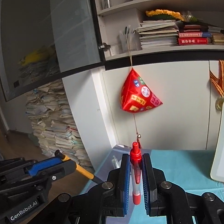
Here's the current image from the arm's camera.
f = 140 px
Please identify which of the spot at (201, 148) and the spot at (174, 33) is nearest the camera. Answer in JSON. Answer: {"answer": "spot at (174, 33)"}
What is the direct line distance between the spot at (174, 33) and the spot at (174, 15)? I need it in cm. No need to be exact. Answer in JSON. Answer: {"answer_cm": 12}
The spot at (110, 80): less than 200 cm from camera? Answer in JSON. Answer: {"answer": true}
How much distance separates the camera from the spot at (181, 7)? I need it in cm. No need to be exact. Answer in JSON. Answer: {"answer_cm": 55}
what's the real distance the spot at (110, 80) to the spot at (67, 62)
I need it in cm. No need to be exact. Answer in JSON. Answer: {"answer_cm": 26}
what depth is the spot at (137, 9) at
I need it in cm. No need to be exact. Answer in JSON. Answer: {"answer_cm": 60}
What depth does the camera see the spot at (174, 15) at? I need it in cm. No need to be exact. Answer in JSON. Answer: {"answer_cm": 53}
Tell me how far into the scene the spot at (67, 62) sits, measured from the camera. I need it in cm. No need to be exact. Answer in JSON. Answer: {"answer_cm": 53}
